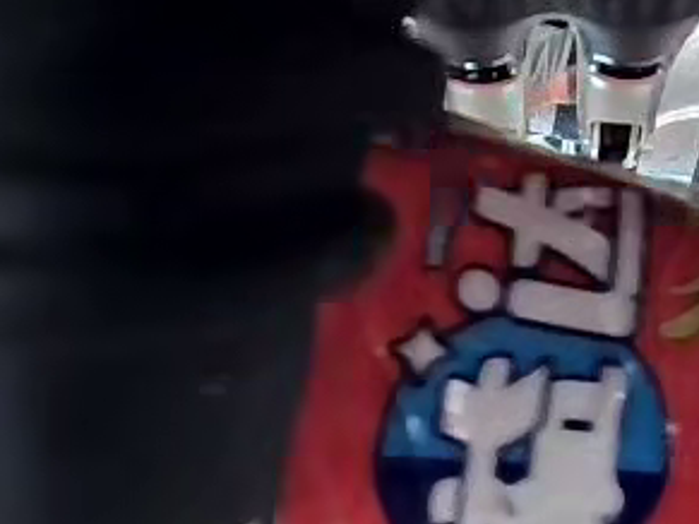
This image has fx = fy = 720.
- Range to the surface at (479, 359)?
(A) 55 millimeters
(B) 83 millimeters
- B
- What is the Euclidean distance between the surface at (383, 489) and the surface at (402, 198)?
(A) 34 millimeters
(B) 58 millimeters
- A
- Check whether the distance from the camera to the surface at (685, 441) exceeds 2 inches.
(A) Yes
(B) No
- A
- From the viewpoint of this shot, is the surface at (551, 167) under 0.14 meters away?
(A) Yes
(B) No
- A
